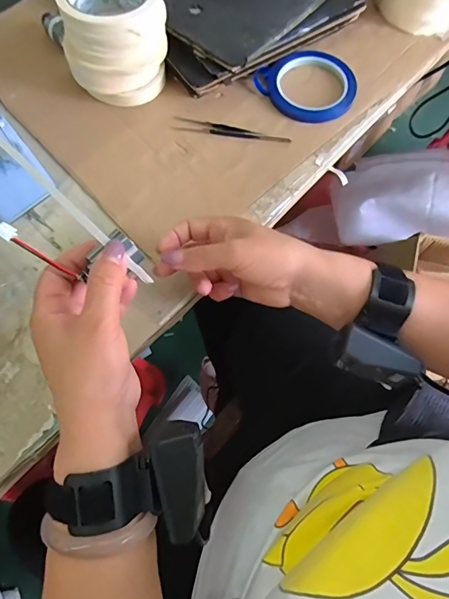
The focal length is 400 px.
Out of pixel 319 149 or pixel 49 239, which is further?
pixel 319 149

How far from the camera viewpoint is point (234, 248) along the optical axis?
309 mm

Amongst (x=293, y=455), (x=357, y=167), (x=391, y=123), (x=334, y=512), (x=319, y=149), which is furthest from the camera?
(x=391, y=123)

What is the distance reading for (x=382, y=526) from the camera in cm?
22.2

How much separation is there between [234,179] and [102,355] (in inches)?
10.26

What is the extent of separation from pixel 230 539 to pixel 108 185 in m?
0.366

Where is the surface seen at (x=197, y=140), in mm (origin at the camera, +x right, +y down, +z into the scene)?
(-30, -176, 444)

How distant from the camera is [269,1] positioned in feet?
1.484

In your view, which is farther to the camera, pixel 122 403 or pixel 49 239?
pixel 49 239

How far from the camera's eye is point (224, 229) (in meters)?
0.335

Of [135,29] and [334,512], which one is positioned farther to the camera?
[135,29]

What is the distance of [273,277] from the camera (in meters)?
0.316

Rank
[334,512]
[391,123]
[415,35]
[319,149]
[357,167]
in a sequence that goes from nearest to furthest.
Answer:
1. [334,512]
2. [319,149]
3. [415,35]
4. [357,167]
5. [391,123]

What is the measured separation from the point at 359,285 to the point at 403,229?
73.7 cm

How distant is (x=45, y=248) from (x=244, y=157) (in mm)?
228

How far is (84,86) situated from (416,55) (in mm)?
398

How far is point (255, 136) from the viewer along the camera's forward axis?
446 millimetres

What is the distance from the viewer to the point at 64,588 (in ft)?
0.765

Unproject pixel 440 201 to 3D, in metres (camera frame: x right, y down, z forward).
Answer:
(0.484, -0.220, 0.901)

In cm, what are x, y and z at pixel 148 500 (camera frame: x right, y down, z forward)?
(-4.7, 12.5, 25.1)

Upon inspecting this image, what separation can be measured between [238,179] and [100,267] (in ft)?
0.741

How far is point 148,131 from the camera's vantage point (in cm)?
45.0

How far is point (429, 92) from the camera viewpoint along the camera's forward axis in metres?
1.350
